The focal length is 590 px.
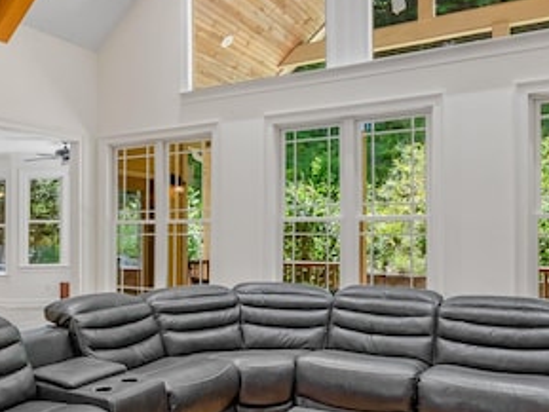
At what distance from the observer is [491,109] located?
190 inches

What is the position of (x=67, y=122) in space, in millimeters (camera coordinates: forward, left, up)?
(5994, 2221, 894)

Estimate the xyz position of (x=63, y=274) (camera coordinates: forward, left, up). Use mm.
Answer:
(8855, 3368, -1089)

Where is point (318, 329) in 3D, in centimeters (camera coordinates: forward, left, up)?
(450, -30, -93)

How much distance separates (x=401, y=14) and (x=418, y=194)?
1.53 m

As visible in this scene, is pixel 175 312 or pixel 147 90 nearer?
pixel 175 312

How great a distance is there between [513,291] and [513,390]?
1309mm

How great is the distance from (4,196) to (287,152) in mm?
5682

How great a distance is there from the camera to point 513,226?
4.72 m

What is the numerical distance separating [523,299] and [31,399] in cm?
320

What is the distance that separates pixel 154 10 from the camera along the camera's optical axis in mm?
6189

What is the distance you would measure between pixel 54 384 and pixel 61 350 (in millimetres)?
472

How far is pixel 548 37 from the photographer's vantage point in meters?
4.68

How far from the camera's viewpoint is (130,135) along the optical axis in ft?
20.4

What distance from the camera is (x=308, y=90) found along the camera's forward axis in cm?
543

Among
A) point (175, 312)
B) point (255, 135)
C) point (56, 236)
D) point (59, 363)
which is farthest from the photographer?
point (56, 236)

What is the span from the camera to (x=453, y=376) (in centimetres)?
372

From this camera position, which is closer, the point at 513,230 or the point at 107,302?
the point at 107,302

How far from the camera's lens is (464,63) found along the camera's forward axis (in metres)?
4.91

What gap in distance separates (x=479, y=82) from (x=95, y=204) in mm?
3953

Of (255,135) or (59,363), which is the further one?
(255,135)

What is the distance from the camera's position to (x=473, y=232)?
483 cm

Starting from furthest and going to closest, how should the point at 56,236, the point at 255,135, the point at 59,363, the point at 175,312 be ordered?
the point at 56,236, the point at 255,135, the point at 175,312, the point at 59,363
